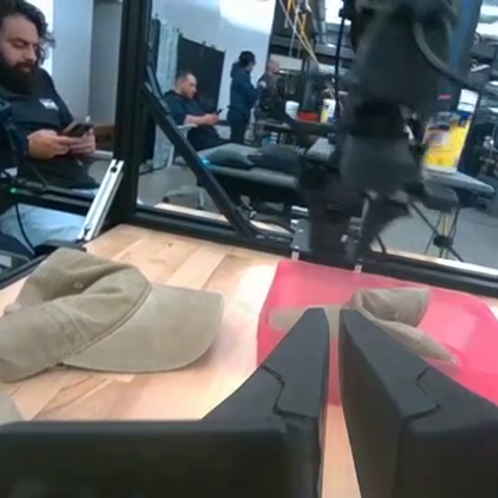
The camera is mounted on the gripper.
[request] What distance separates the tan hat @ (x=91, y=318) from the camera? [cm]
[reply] The z-distance from the camera to the tan hat @ (x=91, y=318) is 38.7 cm.
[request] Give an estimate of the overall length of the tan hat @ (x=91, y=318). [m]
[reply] Judging from the image, the tan hat @ (x=91, y=318) is about 0.193 m long.
